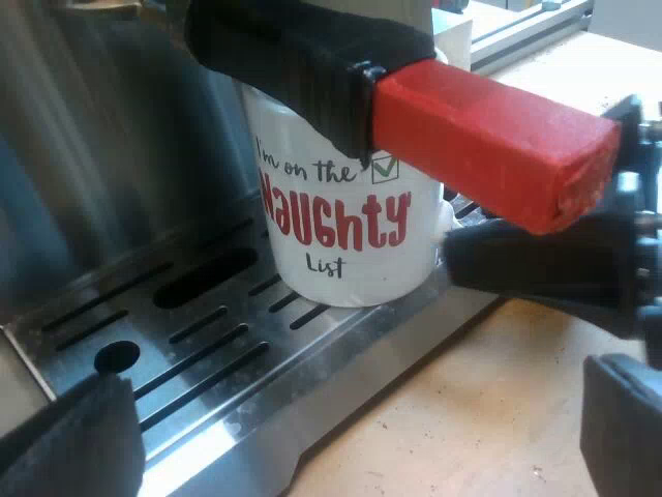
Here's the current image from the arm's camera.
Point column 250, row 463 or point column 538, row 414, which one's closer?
point column 250, row 463

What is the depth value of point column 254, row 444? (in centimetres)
23.9

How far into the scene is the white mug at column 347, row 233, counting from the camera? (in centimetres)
24.5

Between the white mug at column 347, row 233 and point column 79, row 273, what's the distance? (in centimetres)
13.8

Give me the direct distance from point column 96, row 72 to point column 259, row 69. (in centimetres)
13.4

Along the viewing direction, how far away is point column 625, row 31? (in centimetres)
64.7

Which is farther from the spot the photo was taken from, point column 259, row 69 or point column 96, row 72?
point column 96, row 72

